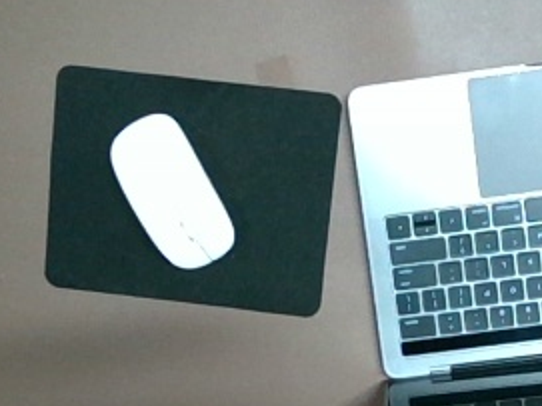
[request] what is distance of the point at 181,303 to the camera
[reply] 23.0 in
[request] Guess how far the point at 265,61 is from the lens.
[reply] 22.3 in
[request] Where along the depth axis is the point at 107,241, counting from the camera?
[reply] 23.2 in
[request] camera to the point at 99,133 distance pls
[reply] 23.1 in
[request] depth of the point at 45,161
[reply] 23.4 in
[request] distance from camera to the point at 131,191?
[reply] 22.1 in
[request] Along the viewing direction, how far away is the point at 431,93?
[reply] 21.4 in
